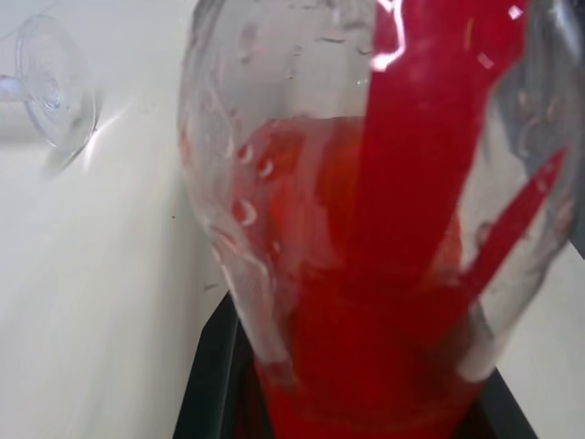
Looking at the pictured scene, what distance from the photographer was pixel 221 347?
6.6 centimetres

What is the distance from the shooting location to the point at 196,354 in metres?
0.07

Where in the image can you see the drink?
[365, 301]

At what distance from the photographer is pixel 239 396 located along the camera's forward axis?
0.06m

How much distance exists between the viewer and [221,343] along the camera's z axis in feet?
0.22

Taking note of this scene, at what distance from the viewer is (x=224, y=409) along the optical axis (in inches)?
2.25

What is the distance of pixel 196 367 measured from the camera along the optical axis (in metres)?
0.06
